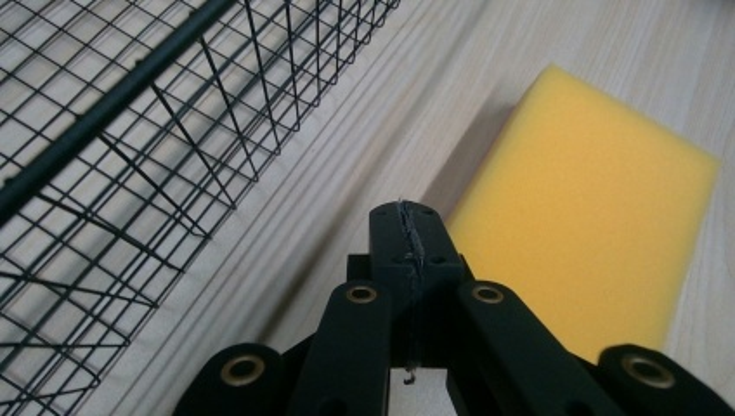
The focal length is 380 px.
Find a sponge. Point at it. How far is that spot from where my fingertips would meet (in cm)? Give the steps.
Where the fingertips would meet: at (399, 233), depth ≈ 11.4 cm
Sponge: at (583, 227), depth ≈ 11.8 cm
Ahead = object depth - fingertip depth = 11.8 - 11.4 = 0.4 cm
Right of the fingertips ≈ 5.8 cm
Down from the fingertips ≈ -0.1 cm
Total distance = sqrt(ahead^2 + right^2 + down^2) = sqrt(0.4^2 + 5.8^2 + (-0.1)^2) = 5.8 cm
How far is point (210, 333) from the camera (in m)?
0.124
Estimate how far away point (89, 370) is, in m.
0.115
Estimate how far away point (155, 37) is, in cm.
15.7
